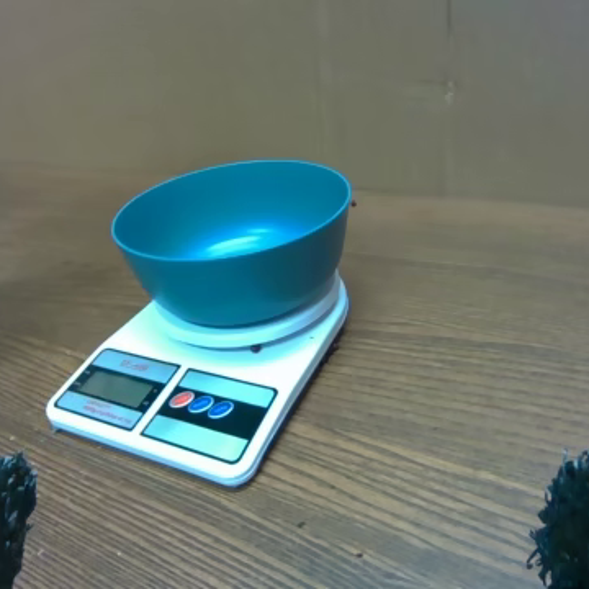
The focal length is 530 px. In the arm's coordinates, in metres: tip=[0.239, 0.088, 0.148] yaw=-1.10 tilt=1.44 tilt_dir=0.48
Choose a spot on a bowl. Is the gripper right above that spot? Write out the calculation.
Bowl: at (234, 238)
Where the gripper would land: below the image
Gap right in the image: about -0.064 m
Gap up in the image: about 0.347 m
Image right, in the arm's axes = (cos(yaw), sin(yaw)) = (cos(-1.10), sin(-1.10)) = (0.454, -0.891)
Image up, in the arm's axes = (-sin(yaw), cos(yaw)) = (0.891, 0.454)
Move = gap right * image right + gap up * image up = -0.064 * (0.454, -0.891) + 0.347 * (0.891, 0.454) = (0.280, 0.215) m
Goal = tip + move = (0.239, 0.088) + (0.280, 0.215) = (0.519, 0.303) m
Length of the move = sqrt(0.280^2 + 0.215^2) = 0.353 m
Lined up (within 0.02 m)? 0.353 >= 0.02, so no
